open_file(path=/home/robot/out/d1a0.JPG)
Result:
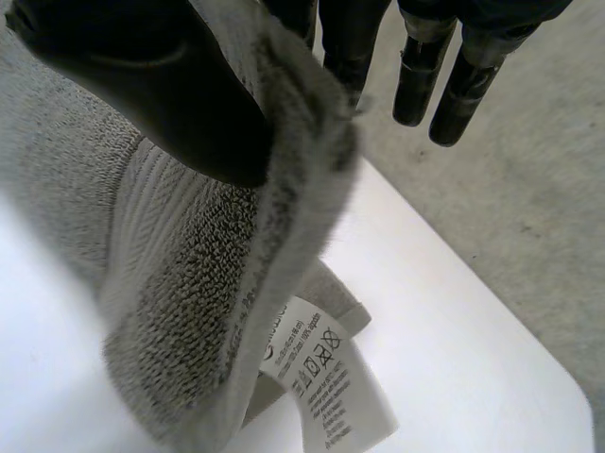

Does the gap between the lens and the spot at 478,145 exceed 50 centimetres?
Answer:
Yes
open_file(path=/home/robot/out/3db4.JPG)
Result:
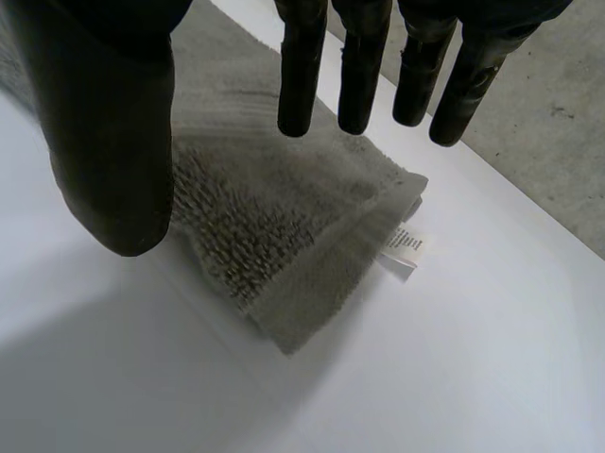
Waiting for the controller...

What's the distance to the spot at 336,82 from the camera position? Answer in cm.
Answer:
50.1 centimetres
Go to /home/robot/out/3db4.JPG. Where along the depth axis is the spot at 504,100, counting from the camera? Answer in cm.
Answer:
52.5 centimetres
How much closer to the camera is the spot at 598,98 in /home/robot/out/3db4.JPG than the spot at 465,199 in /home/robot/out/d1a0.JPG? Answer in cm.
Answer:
14.4 centimetres
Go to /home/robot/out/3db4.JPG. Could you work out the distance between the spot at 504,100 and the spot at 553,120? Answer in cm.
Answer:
6.9 centimetres
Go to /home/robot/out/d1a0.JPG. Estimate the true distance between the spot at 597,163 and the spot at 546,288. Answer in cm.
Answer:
19.4 centimetres
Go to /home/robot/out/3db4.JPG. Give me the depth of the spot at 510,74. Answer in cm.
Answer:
51.1 centimetres
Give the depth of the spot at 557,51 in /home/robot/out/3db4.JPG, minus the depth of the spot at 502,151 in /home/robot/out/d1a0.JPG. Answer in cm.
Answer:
-9.5 centimetres
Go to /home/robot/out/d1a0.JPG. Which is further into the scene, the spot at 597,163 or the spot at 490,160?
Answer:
The spot at 490,160
